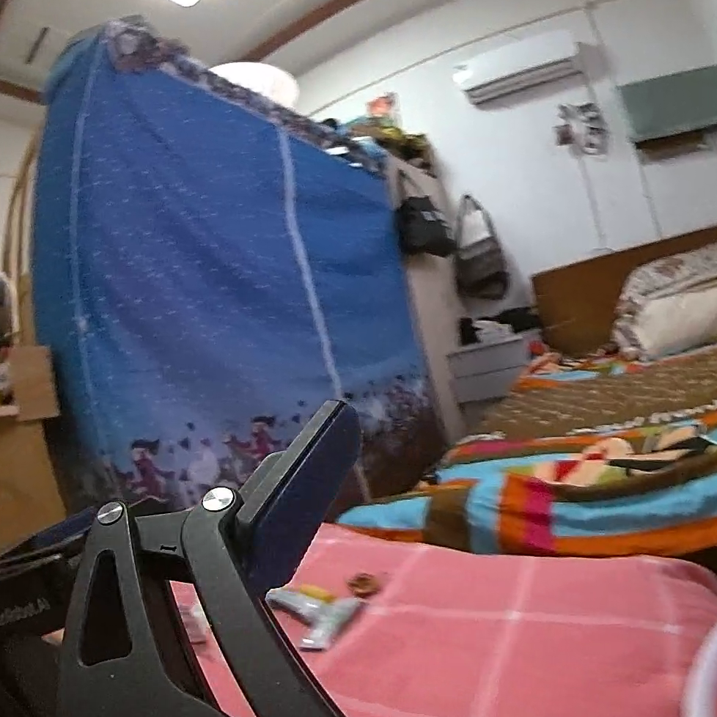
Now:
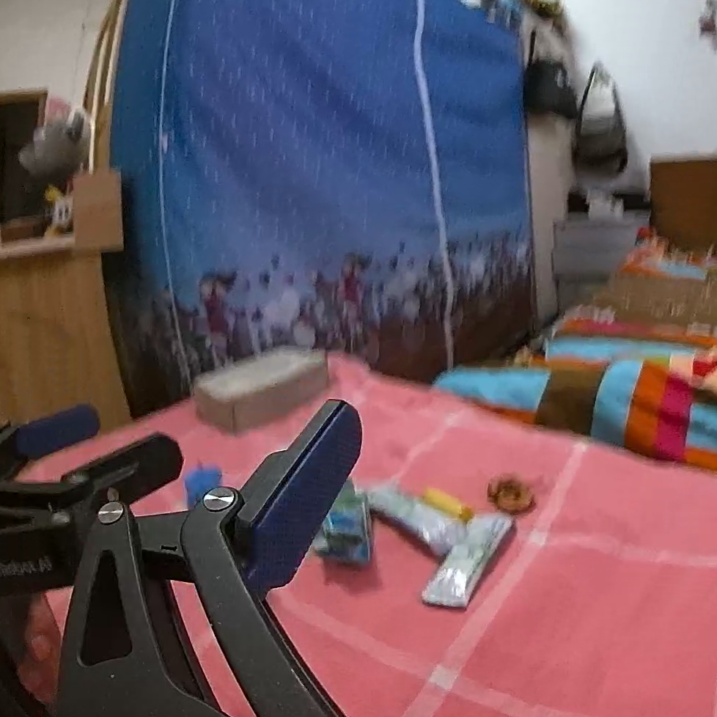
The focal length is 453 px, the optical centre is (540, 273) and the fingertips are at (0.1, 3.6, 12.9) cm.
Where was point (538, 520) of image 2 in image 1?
[380, 598]
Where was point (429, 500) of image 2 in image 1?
[305, 591]
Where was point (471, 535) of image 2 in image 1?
[332, 610]
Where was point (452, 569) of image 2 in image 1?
[318, 629]
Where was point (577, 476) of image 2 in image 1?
[413, 568]
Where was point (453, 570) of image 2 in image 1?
[318, 629]
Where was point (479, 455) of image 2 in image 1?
[345, 562]
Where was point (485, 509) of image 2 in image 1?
[344, 595]
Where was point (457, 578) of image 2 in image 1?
[320, 634]
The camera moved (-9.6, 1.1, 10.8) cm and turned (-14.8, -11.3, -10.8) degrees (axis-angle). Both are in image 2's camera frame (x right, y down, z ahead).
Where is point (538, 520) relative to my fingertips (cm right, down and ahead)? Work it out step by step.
Same point in image 1: (380, 598)
Lens distortion: too large to triangulate
Depth by eye ≈ 22.0 cm
Right of the camera ≈ -0.1 cm
Down from the camera ≈ 13.5 cm
From the fingertips = (right, down, depth) - fingertips = (-0.1, 13.5, 22.0) - (0.1, 3.6, 12.9) = (-0.2, 9.9, 9.1) cm
Is that point where the fingertips would close? no
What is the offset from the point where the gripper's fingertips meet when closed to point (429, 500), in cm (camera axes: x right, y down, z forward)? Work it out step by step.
Same point in image 1: (305, 591)
Lens distortion: too large to triangulate
Depth by eye ≈ 22.0 cm
Right of the camera ≈ -6.1 cm
Down from the camera ≈ 12.4 cm
From the fingertips = (right, down, depth) - fingertips = (-6.1, 12.4, 22.0) - (0.1, 3.6, 12.9) = (-6.2, 8.8, 9.1) cm
Is that point where the fingertips would close? no
